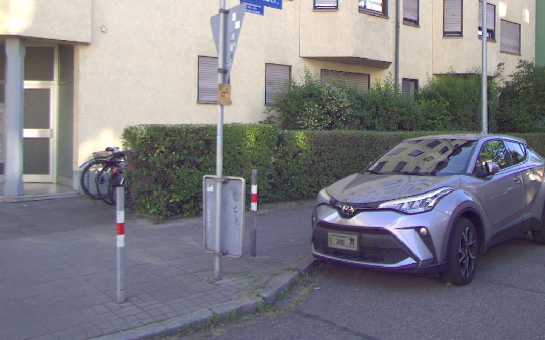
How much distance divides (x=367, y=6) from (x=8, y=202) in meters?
9.72

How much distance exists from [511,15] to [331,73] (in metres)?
12.2

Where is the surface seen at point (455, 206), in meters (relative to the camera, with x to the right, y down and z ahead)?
(2.02, 0.38, 5.57)

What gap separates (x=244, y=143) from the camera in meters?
8.61

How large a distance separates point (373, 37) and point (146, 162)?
8.27 meters

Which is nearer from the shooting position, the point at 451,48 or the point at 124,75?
the point at 124,75

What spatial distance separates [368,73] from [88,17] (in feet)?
27.3

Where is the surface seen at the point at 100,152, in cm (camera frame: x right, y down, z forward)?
(-301, -30, 914)

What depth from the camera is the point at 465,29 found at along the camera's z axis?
1677 centimetres

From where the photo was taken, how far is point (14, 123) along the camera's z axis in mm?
9606

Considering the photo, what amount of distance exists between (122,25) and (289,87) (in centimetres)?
393

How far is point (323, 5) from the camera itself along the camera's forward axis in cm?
1319

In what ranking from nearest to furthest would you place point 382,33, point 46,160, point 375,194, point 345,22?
1. point 375,194
2. point 46,160
3. point 345,22
4. point 382,33

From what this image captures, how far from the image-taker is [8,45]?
937cm

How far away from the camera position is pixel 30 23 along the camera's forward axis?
9266 mm

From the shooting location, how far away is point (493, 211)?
5849 millimetres

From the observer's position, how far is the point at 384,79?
12.9 meters

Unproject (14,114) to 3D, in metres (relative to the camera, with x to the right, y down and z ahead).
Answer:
(-4.71, -0.99, 9.58)

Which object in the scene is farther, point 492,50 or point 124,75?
point 492,50

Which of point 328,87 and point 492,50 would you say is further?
point 492,50

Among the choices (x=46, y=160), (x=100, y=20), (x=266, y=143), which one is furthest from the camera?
(x=46, y=160)

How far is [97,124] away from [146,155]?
10.5 feet

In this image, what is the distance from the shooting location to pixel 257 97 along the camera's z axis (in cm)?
1275
